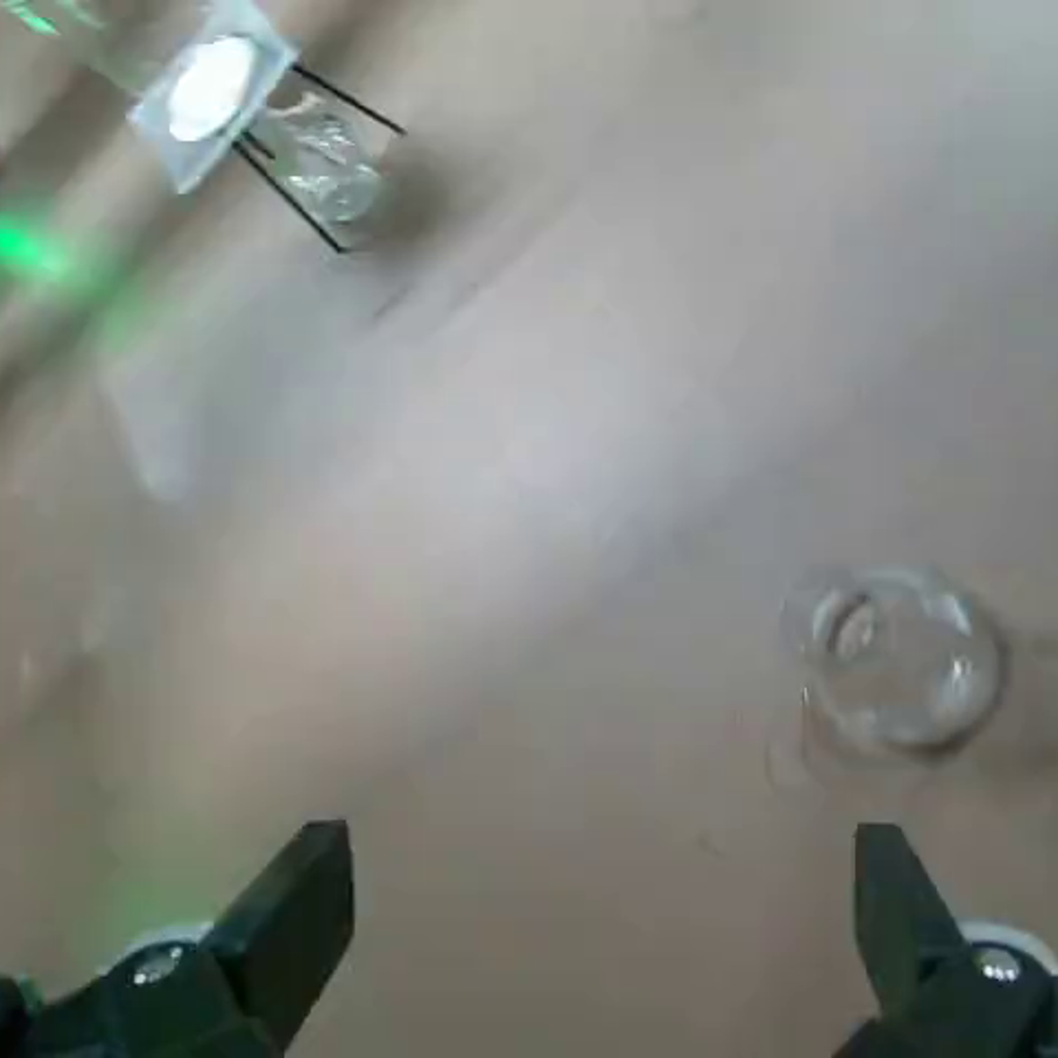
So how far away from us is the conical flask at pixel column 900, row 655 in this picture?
Roughly 434 mm.
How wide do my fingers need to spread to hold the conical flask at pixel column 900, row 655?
It's about 102 mm across.
